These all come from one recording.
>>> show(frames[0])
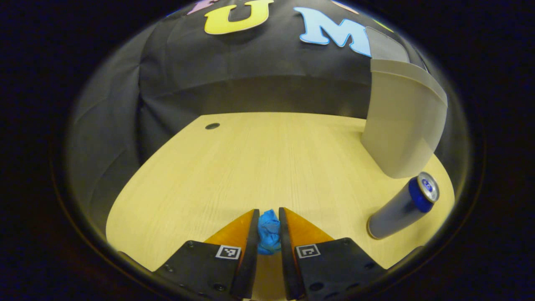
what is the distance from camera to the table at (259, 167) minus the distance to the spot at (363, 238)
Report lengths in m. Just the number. 0.146
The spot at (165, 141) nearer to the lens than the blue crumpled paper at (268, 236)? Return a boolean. False
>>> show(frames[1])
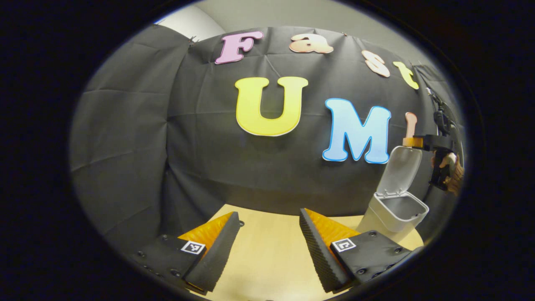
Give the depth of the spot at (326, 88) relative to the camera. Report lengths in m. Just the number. 0.540
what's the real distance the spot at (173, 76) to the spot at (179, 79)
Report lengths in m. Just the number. 0.066
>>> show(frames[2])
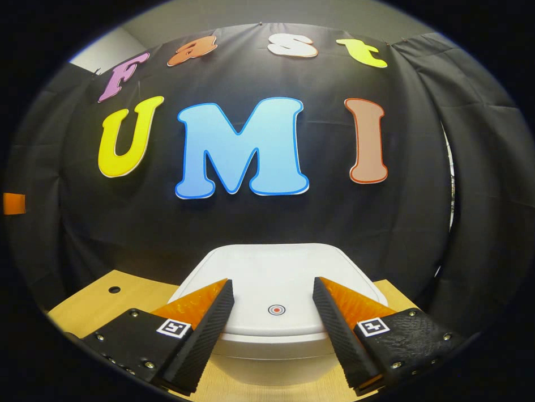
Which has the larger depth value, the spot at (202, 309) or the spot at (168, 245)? spot at (168, 245)
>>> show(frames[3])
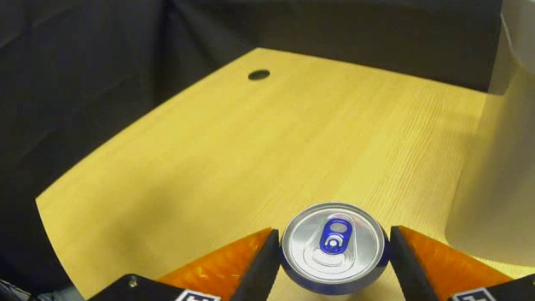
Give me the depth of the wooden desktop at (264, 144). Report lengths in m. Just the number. 0.430
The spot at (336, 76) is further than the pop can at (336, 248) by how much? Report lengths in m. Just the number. 0.423
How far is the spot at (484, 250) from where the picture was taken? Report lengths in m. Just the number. 0.209
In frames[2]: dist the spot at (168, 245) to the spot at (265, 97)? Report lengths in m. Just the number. 0.556
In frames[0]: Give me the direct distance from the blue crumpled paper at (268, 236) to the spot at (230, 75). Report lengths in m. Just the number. 0.609
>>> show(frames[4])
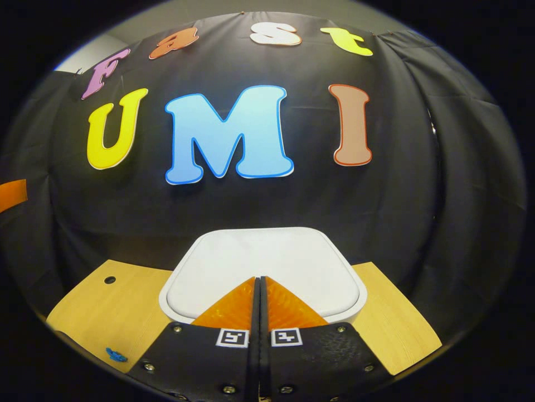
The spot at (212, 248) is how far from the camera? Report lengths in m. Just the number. 0.225
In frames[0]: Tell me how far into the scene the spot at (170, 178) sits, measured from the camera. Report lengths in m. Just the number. 0.232
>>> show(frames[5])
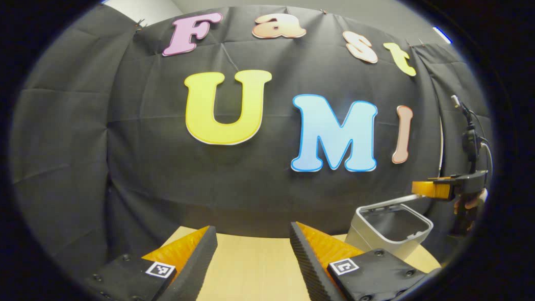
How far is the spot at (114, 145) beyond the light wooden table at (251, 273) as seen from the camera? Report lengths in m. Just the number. 0.196
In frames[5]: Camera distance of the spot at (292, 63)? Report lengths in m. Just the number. 0.608
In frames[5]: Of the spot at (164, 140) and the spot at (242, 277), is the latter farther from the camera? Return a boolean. False
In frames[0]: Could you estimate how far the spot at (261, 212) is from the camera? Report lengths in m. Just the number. 0.178
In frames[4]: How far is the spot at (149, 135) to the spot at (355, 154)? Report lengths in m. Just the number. 0.602
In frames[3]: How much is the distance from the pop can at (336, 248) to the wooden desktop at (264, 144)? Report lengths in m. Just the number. 0.314
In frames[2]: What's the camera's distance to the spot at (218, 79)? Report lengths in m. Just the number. 0.431
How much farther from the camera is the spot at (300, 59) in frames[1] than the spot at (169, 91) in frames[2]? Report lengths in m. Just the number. 0.112
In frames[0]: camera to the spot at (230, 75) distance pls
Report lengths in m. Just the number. 0.463
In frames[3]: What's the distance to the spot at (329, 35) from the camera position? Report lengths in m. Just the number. 0.557
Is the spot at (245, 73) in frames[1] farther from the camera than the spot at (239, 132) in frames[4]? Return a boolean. True
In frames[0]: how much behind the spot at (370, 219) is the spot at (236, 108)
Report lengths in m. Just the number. 0.421
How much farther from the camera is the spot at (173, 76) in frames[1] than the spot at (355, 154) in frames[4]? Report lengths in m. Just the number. 0.191
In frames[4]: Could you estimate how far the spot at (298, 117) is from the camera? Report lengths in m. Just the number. 0.424
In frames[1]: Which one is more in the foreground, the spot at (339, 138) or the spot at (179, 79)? spot at (339, 138)
